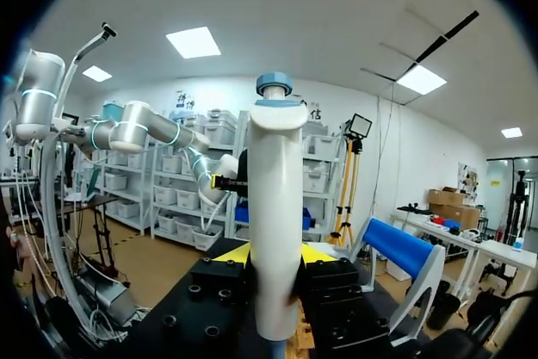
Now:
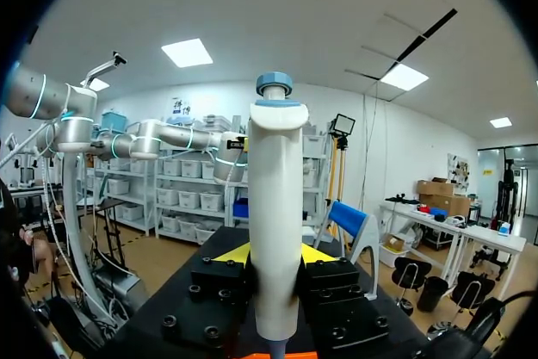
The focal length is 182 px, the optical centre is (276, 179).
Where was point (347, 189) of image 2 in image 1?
[358, 196]
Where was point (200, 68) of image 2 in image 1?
[207, 60]
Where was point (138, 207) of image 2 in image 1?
[134, 205]
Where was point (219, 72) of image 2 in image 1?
[227, 66]
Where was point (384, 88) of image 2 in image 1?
[400, 90]
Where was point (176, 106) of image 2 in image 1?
[179, 99]
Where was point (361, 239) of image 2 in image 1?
[426, 281]
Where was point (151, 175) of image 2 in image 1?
[149, 171]
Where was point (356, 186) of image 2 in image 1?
[368, 193]
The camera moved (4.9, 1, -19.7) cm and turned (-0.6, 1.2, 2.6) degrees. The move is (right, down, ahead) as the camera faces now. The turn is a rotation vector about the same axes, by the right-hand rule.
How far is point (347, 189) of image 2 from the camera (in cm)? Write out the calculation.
Match in image 1: (358, 196)
Lens distortion: too large to triangulate
Estimated depth: about 274.3 cm
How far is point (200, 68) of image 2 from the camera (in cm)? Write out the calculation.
Match in image 1: (207, 60)
Lens distortion: too large to triangulate
Estimated depth: about 224.5 cm
